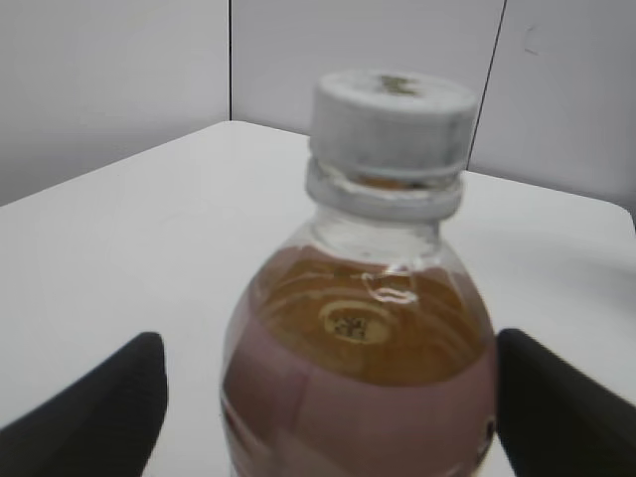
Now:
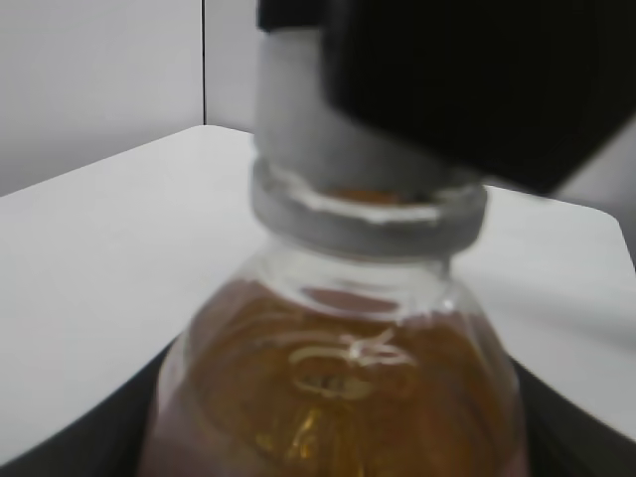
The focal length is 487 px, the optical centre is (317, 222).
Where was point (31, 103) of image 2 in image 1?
[75, 101]
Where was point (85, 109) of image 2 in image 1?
[123, 106]
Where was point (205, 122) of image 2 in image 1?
[231, 118]
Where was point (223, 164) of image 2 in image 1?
[249, 157]
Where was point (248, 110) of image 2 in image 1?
[272, 106]
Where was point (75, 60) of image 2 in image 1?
[114, 60]
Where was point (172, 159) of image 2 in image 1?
[202, 153]
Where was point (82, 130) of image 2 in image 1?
[120, 126]
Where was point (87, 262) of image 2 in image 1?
[131, 245]
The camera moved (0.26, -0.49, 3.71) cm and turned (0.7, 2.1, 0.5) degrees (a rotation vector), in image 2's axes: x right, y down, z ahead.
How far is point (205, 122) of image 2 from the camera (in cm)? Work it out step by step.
In image 1: (231, 118)
Lens distortion: small
Corrected for the turn = (231, 118) rotated by (-0.7, -2.1, -0.5) degrees = (212, 124)
Shift in x = 212 − 205 = 7 px, too small to triangulate
Estimated depth ≈ 77.8 cm
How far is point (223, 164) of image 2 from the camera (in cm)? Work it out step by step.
In image 1: (249, 157)
Lens distortion: small
Corrected for the turn = (249, 157) rotated by (-0.7, -2.1, -0.5) degrees = (230, 163)
Shift in x = 230 − 223 = 7 px, too small to triangulate
Estimated depth ≈ 62.4 cm
